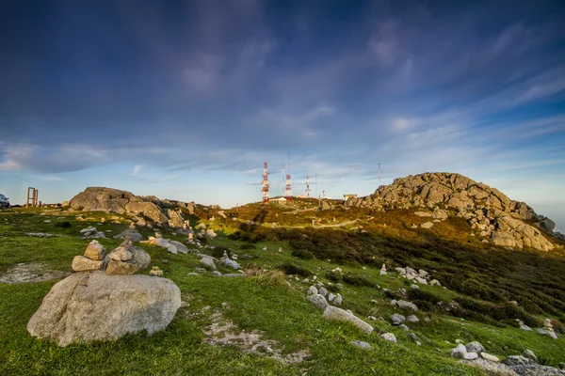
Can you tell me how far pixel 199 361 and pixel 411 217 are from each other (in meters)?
75.2

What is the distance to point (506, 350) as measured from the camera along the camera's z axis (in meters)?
15.1

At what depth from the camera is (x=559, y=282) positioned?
130 ft

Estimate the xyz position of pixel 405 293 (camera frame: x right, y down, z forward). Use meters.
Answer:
(10.79, 9.31, 24.78)

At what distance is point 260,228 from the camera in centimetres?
4897

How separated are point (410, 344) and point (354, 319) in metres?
3.09

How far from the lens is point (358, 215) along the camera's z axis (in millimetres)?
79062

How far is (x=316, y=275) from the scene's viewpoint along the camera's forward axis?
24.6 meters

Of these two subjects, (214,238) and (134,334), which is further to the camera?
(214,238)

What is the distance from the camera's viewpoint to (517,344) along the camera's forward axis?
16.0 m

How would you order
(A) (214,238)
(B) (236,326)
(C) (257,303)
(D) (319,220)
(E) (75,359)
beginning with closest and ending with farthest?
1. (E) (75,359)
2. (B) (236,326)
3. (C) (257,303)
4. (A) (214,238)
5. (D) (319,220)

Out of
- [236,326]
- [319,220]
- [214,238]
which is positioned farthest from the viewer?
[319,220]

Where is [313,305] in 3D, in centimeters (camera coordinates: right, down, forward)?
(146, 559, 1345)

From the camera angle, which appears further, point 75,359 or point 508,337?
point 508,337

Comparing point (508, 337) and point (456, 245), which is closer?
point (508, 337)

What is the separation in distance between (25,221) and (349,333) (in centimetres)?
3908

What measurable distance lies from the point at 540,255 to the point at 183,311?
238ft

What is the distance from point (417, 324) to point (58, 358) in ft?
57.3

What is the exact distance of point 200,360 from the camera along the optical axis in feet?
24.7

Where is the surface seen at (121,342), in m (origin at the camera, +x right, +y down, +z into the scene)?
(-4.65, 4.46, 8.12)

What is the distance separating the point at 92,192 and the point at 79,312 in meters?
51.5

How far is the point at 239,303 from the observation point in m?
12.0

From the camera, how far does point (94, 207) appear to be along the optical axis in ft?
154
